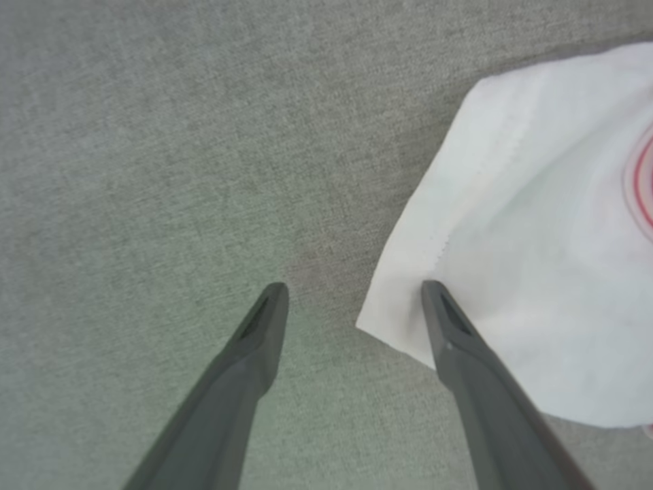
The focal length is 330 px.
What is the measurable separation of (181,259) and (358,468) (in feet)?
0.351

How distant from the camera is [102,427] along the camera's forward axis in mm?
145

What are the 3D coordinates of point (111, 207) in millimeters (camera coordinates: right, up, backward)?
(-75, 13, -123)

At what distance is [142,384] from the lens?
0.135m

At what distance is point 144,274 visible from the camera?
12.5 cm

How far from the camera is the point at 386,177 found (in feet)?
0.342

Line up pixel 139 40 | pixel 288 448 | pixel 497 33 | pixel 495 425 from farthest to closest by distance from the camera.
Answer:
pixel 288 448, pixel 139 40, pixel 497 33, pixel 495 425

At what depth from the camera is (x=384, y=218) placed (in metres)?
0.107

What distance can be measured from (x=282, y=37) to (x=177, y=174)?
0.056 metres

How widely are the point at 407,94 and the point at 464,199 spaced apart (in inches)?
1.43

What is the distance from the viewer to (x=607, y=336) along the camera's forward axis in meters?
0.102

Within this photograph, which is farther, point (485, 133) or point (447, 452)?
point (447, 452)

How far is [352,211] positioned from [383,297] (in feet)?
0.098

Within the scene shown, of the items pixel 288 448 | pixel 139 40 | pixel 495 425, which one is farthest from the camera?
pixel 288 448

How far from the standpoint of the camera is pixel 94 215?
0.124m

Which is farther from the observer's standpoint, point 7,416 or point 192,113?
point 7,416

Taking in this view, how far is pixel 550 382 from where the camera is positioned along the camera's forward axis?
108 mm

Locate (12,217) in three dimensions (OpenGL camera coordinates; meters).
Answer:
(-0.115, 0.010, -0.129)

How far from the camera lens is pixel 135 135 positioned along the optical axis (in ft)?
0.382

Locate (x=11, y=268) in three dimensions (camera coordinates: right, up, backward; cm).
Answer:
(-11.9, -0.9, -13.3)

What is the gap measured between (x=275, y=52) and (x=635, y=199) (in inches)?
4.70

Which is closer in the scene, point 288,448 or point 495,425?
point 495,425

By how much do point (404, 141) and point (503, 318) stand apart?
0.216ft
